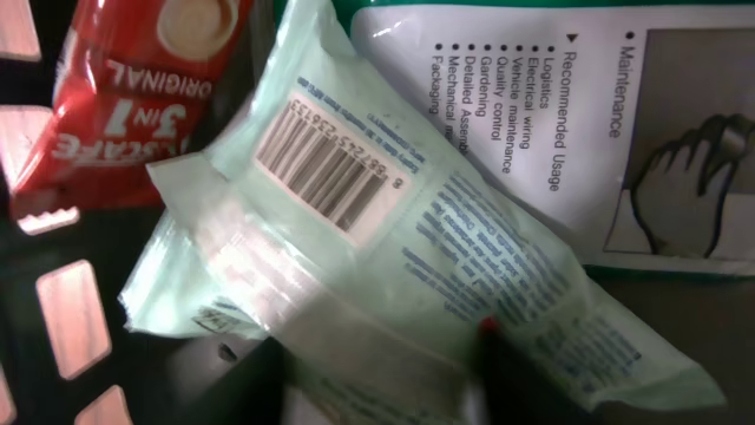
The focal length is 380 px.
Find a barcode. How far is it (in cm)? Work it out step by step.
Pixel: (326, 169)
Edges: (273, 125), (372, 201)
Size in pixels = sqrt((372 - 273)^2 + (201 - 125)^2) = 125 px
Actual size ≈ 2.6 cm
Distance = focal length * actual size / size in pixels = 380 * 2.6 / 125 = 7.9 cm
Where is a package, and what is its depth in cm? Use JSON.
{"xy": [148, 46], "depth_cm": 7.1}
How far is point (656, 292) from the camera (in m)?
0.099
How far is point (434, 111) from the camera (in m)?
0.088
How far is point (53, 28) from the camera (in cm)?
8.3
